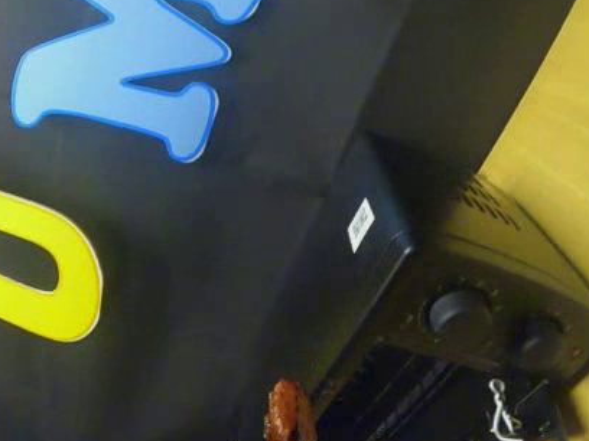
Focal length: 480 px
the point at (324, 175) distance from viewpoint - 22.0 in
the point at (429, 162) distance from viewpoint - 15.6 in
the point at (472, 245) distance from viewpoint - 9.6 in
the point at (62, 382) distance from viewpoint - 28.3 in
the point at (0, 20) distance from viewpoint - 18.6 in
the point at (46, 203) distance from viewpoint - 23.1 in
